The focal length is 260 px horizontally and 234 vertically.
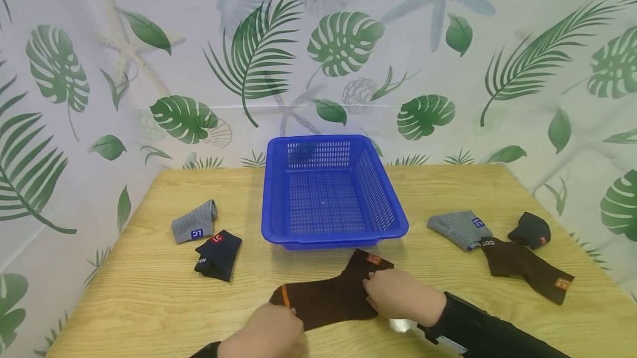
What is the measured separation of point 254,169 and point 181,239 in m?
0.28

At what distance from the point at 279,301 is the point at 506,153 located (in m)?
0.74

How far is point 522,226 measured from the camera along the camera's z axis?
57.5cm

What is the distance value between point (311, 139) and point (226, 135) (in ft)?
0.73

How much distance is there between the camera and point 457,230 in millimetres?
547

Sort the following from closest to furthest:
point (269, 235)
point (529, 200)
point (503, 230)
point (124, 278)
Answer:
point (269, 235) → point (124, 278) → point (503, 230) → point (529, 200)

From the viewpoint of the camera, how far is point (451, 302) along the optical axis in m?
0.33

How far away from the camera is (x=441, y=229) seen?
0.57 metres

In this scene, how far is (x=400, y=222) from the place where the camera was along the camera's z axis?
1.558 ft

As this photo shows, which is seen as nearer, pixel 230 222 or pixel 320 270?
pixel 320 270

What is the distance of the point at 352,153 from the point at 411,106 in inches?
7.56

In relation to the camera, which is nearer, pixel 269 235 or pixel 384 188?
pixel 269 235

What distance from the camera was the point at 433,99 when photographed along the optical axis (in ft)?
2.01

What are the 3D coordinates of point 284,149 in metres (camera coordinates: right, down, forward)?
(-0.069, -0.086, 0.694)

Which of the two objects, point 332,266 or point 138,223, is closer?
point 332,266

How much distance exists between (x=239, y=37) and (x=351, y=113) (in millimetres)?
306

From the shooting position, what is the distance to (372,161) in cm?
62.0

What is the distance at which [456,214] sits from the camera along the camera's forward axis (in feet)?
1.95

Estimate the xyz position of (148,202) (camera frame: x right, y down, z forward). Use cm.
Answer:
(-40.3, 6.7, 64.3)

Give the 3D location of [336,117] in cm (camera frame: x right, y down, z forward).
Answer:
(6.7, -17.2, 65.3)

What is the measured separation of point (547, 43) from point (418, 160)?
0.38 m

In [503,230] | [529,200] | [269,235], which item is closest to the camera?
[269,235]

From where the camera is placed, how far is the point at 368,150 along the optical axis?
2.127ft
